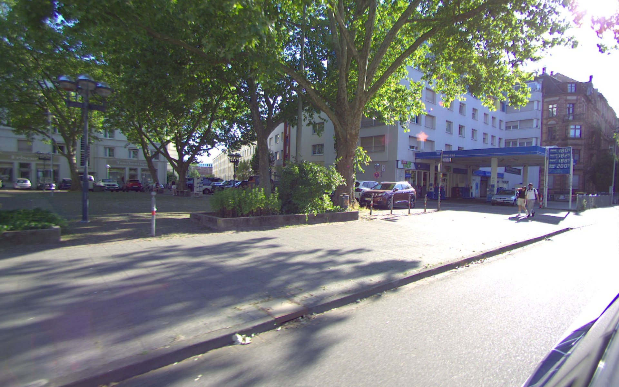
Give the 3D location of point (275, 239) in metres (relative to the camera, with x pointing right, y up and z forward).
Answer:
(-0.71, -1.13, 7.54)

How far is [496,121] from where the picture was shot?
1975 inches

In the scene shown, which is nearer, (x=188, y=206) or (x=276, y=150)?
(x=188, y=206)

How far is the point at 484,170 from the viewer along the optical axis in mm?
46727

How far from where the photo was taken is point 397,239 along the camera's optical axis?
323 inches

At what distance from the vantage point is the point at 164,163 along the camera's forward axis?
2274 inches

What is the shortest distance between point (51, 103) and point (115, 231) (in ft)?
122

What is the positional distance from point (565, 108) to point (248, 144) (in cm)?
4776

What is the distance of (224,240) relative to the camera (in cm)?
720

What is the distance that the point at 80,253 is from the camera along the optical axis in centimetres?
569

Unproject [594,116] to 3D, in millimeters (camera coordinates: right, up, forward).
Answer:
(47837, 11607, 52909)

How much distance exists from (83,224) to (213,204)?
3249 mm

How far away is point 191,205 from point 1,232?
31.3 feet

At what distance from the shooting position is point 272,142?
186ft

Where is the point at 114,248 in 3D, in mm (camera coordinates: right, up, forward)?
(-3633, -1075, 6101)

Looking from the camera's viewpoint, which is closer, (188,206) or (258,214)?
(258,214)

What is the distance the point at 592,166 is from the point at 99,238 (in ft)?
223

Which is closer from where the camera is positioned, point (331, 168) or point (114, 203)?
point (331, 168)

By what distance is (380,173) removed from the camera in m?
33.9

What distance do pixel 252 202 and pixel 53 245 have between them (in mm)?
4764

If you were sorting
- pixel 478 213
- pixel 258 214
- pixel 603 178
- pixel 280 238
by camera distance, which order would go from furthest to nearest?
pixel 603 178 > pixel 478 213 > pixel 258 214 > pixel 280 238

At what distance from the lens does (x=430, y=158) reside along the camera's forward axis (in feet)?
115

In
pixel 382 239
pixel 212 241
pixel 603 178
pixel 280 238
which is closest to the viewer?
pixel 212 241
